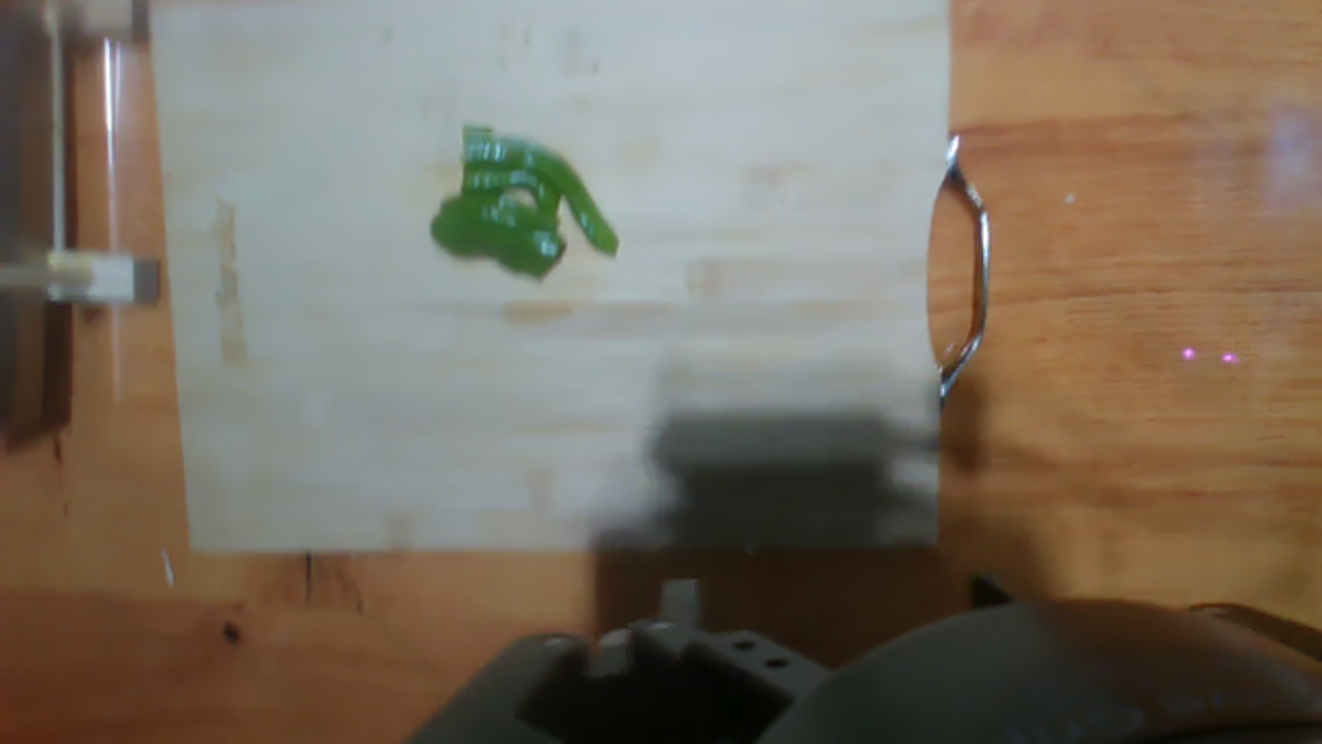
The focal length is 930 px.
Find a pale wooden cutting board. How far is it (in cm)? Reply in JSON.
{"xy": [438, 404], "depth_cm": 41.0}
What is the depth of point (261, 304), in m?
0.40
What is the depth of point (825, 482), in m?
0.41
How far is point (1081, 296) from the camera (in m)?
0.42
